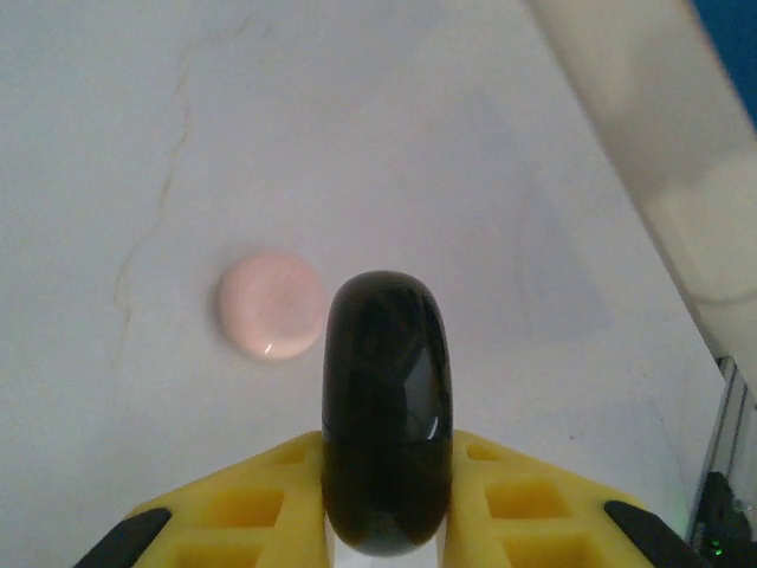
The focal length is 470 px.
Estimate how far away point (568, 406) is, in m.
0.344
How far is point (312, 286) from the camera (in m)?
0.216
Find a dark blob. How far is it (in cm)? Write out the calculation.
Position in the image: (387, 393)
Edges: (323, 413), (450, 415)
Size in pixels = sqrt((450 - 323)^2 + (415 - 413)^2) = 127 px
Real size ≈ 1.9 cm
Depth = focal length * real size / size in pixels = 470 * 1.9 / 127 = 7.0 cm
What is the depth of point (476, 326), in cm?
30.8
